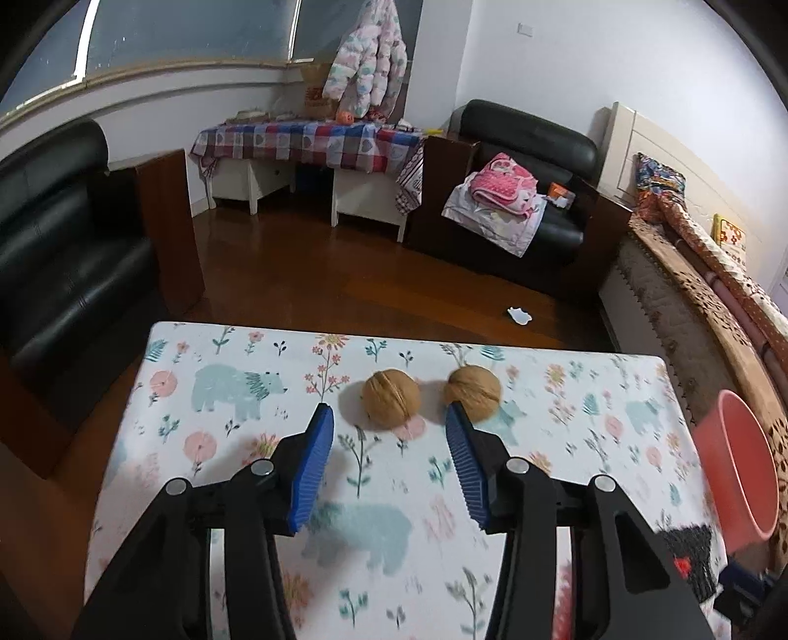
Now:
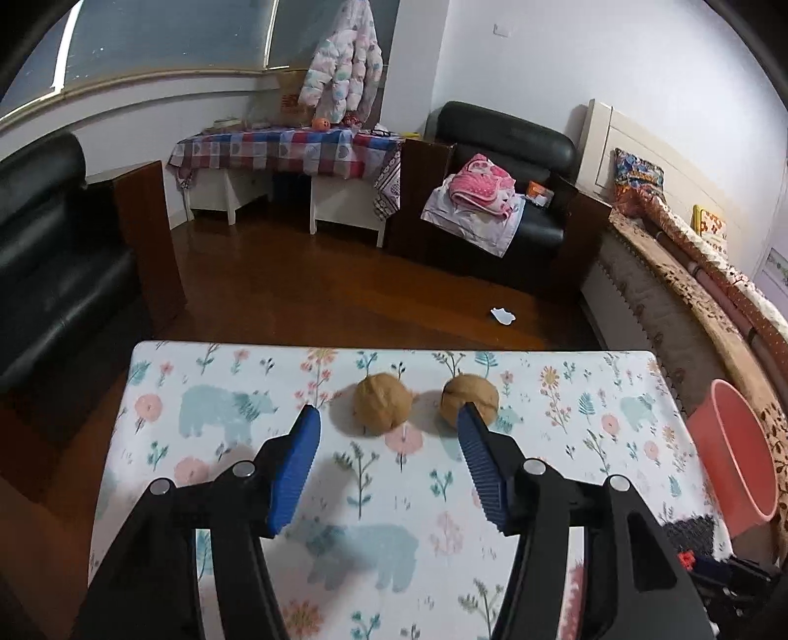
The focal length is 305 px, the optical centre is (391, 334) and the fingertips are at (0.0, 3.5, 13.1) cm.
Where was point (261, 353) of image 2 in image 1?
[274, 336]
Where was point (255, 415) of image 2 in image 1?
[265, 394]
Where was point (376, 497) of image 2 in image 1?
[375, 479]
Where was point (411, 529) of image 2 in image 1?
[407, 512]
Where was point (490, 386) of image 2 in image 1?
[494, 379]
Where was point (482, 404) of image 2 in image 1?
[485, 396]
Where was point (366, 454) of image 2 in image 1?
[368, 437]
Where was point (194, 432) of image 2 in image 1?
[206, 408]
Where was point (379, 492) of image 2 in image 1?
[379, 474]
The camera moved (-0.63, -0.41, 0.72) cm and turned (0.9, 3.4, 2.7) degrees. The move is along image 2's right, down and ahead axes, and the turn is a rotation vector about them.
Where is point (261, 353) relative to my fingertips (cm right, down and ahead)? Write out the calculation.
Match in image 1: (274, 336)
Lens distortion: small
Without the rotation = (274, 336) rotated by (-0.9, -3.4, -2.7) degrees = (253, 347)
Shift in x = 253 - 261 = -8 px, too small to triangulate
Depth by eye ≈ 19.5 cm
Right of the camera ≈ -8.9 cm
Down from the camera ≈ 1.3 cm
Offset = (right, down, depth) - fingertips = (-8.9, 1.3, 19.5) - (0.0, 3.5, 13.1) = (-8.9, -2.2, 6.4) cm
If I closed now, would that point be between the fingertips? no
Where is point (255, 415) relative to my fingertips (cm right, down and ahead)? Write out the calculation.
Match in image 1: (265, 394)
Lens distortion: too large to triangulate
Depth by eye ≈ 16.9 cm
Right of the camera ≈ -8.4 cm
Down from the camera ≈ 5.0 cm
Offset = (right, down, depth) - fingertips = (-8.4, 5.0, 16.9) - (0.0, 3.5, 13.1) = (-8.4, 1.5, 3.8) cm
If I closed now, would that point be between the fingertips? no
